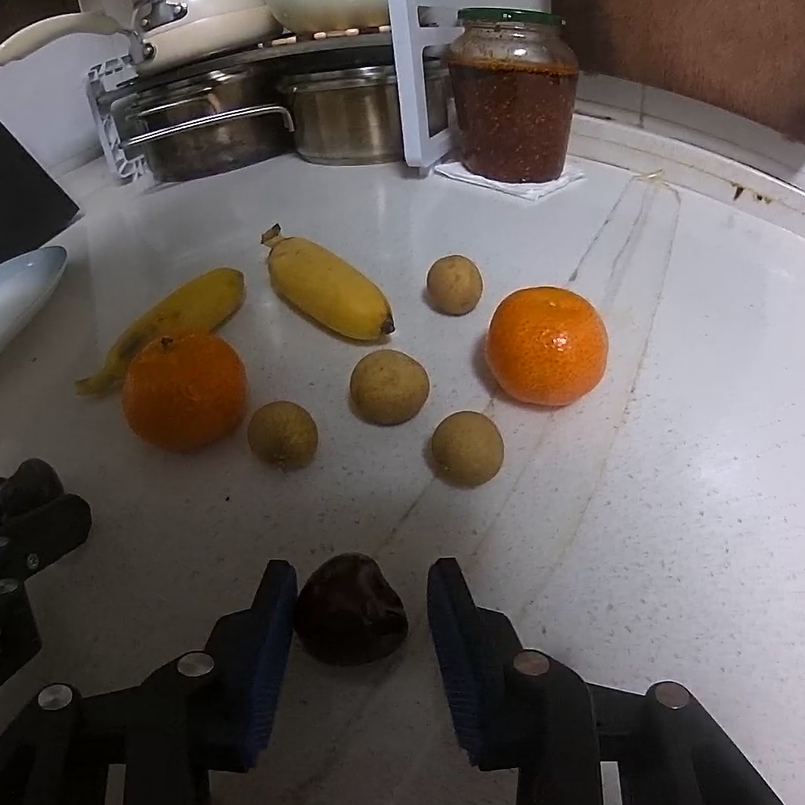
Depth estimate for the banana at (325, 287), please. [inches] Just the number.
8.0

Measure the width of the small brown fruit at (455, 287) from the image. [inches] Just the number.
1.0

Say which is more distant from the camera: the jar at (512, 64) or the small brown fruit at (455, 287).
jar

Grasp planning: width of the banana at (325, 287), in inches? Just the number.
1.2

